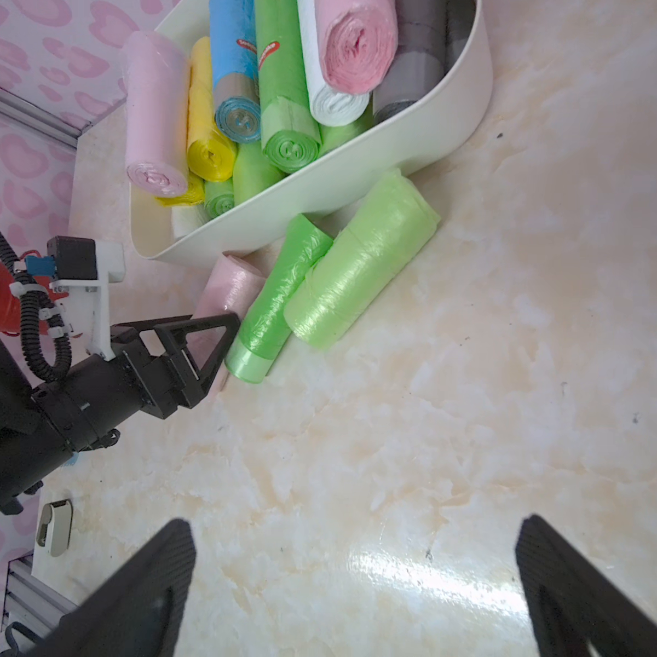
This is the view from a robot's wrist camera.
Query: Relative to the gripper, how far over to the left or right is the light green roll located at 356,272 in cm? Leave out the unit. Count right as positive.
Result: +0.4
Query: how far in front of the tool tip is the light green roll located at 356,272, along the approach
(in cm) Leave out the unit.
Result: 19.9
